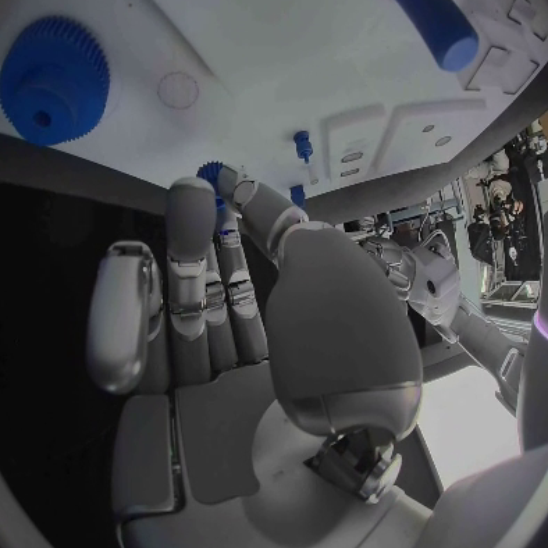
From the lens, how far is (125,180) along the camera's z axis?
0.14m

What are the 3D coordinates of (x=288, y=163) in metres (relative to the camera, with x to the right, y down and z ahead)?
(0.015, -0.091, 0.178)

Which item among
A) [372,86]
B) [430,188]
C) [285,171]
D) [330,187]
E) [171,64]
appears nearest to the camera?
[171,64]

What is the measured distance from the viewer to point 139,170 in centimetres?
12.2

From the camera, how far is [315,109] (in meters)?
0.11

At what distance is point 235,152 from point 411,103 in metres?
0.15

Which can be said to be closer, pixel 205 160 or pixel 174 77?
pixel 174 77

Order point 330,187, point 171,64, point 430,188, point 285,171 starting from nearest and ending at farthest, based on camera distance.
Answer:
point 171,64 → point 285,171 → point 330,187 → point 430,188

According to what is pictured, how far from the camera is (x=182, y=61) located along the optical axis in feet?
0.19

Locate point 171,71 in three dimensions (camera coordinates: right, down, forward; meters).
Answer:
(-0.049, -0.077, 0.060)

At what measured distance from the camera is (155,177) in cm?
13.9

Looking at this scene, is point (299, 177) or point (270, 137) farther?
point (299, 177)

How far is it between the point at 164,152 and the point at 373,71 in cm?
15.2

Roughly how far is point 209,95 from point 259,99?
3.0 centimetres

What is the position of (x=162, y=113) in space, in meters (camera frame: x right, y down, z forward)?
(-0.066, -0.075, 0.082)

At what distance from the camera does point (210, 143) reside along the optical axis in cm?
12.3

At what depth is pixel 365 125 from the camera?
12.1 cm

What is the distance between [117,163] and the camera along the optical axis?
102mm

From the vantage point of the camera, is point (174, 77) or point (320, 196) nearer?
point (174, 77)

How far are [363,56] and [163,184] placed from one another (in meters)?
0.18

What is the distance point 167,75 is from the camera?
2.41 inches

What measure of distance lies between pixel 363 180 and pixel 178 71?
266mm

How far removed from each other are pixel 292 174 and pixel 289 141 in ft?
0.20
